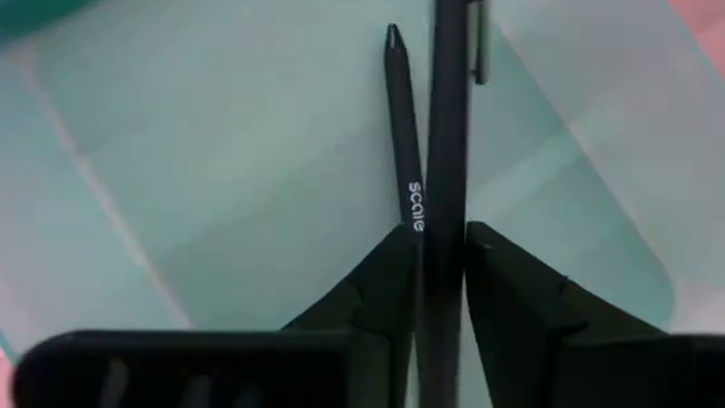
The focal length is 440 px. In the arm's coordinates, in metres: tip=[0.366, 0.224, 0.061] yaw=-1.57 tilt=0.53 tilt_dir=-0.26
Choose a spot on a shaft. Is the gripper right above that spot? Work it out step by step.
Shaft: at (443, 212)
Spot straight below the gripper: (392, 242)
Error right in the picture ≈ 0.000 m
Error up in the picture ≈ 0.007 m
Picture right, in the arm's axes = (cos(yaw), sin(yaw)) = (cos(-1.57), sin(-1.57)) = (0.001, -1.000)
Picture up, in the arm's axes = (-sin(yaw), cos(yaw)) = (1.000, 0.001)
Move = error right × picture right + error up × picture up = 0.000 × (0.001, -1.000) + 0.007 × (1.000, 0.001) = (0.007, 0.000) m
Goal = tip + move = (0.366, 0.224) + (0.007, 0.000) = (0.373, 0.224) m
Distance to move = √(0.007² + 0.000²) = 0.007 m
Lined up (within 0.02 m)? 0.007 < 0.02, so yes
